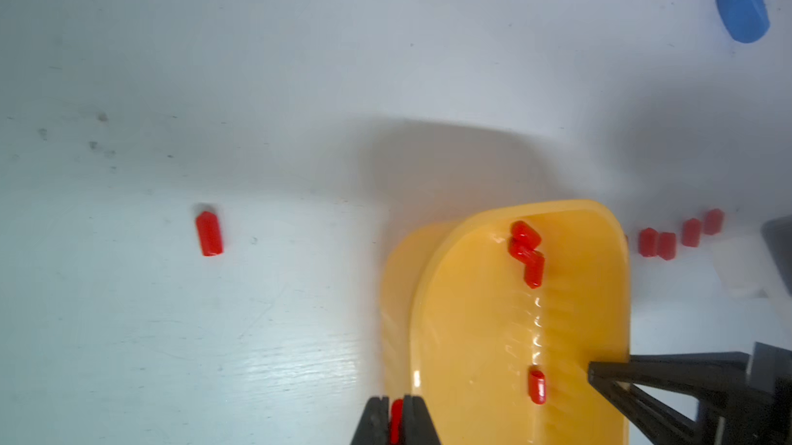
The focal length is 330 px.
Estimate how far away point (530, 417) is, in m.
0.269
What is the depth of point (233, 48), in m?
0.188
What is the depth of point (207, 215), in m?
0.186
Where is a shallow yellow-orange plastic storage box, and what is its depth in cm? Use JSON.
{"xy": [472, 334], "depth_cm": 24.5}
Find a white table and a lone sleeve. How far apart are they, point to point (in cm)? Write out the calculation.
White table: at (140, 368), depth ≈ 18.8 cm
Lone sleeve: at (208, 235), depth ≈ 18.5 cm
Offset across the image ≈ 8.3 cm
Depth offset = 18.8 − 18.5 = 0.3 cm
Total distance = √(offset across the image² + depth offset²) = √(8.3² + 0.3²) = 8.3 cm
